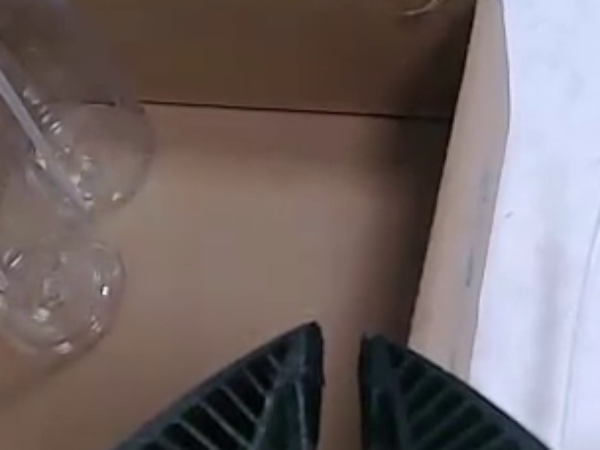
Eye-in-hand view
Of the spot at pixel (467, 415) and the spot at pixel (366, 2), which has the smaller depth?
The spot at pixel (467, 415) is closer to the camera.
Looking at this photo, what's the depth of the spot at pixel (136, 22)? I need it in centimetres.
It's 29.6 cm away.
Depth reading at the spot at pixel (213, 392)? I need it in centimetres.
It's about 12.3 cm away.
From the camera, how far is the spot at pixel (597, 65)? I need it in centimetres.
Looks like 31.7 cm.
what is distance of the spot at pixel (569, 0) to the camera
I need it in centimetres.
About 33.6 cm from the camera.
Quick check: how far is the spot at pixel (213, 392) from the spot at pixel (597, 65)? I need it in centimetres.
Best guess: 24.2 cm.
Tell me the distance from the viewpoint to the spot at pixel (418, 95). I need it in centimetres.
The camera is 29.5 cm from the spot at pixel (418, 95).
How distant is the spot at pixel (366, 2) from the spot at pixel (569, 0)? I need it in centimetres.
Around 11.4 cm.
